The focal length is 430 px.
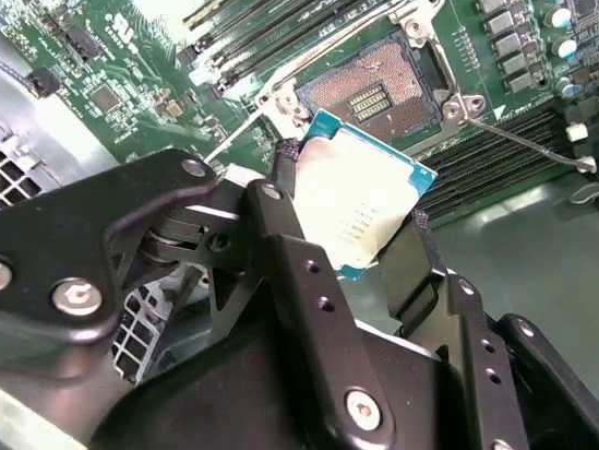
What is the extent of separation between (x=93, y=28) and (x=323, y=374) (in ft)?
0.710

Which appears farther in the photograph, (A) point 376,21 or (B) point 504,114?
(B) point 504,114

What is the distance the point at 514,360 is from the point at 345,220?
69 mm

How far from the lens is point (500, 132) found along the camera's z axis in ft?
0.649

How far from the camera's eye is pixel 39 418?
0.190 feet

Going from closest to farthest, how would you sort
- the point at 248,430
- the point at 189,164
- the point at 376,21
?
the point at 248,430 → the point at 189,164 → the point at 376,21

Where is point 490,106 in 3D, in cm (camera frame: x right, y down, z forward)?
(9.8, -6.1, 21.7)

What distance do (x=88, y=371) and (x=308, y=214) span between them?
9.5 centimetres

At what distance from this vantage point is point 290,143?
142mm

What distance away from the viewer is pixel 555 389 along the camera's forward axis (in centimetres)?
9.7

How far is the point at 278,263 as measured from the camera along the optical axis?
0.283ft

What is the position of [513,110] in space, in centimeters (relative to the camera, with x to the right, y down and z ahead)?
(11.1, -5.9, 21.7)

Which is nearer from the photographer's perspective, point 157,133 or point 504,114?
point 504,114

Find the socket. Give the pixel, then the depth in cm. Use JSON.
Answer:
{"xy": [378, 93], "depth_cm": 21.7}

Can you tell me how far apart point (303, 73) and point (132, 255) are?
5.90 inches

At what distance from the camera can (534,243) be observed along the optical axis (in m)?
0.220

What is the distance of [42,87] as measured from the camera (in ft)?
0.714

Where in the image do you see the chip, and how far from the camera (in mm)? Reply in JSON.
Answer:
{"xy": [356, 225], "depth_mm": 153}

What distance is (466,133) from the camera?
0.226 m

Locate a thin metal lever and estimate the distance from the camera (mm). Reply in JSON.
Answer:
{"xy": [530, 142], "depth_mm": 222}
